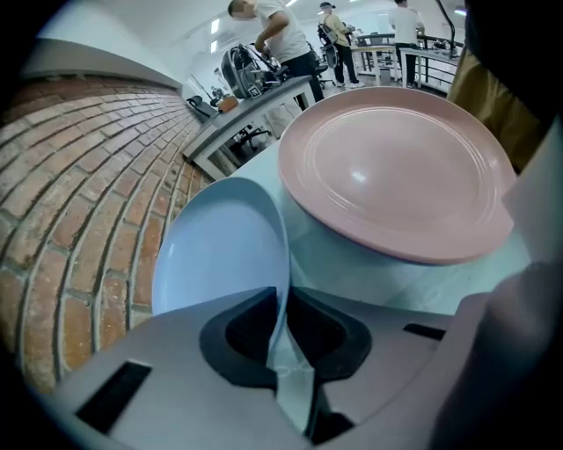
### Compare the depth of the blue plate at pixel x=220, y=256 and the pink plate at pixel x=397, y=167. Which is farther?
the blue plate

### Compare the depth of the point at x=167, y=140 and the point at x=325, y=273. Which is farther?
the point at x=167, y=140

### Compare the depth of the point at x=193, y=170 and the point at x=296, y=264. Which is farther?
the point at x=193, y=170

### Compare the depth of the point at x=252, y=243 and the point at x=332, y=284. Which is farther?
the point at x=252, y=243

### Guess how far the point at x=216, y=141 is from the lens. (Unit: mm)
587 millimeters

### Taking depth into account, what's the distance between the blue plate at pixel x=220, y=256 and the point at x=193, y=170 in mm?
685 millimeters

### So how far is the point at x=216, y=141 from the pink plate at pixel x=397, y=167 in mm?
756 millimeters

